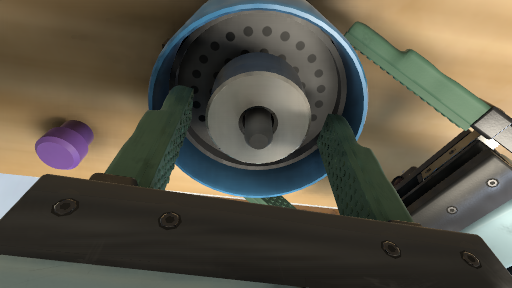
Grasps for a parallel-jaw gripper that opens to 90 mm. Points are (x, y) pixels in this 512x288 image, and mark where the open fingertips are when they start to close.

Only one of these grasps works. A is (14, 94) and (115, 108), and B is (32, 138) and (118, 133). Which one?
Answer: B

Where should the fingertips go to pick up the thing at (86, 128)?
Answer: [[43, 114], [103, 155]]

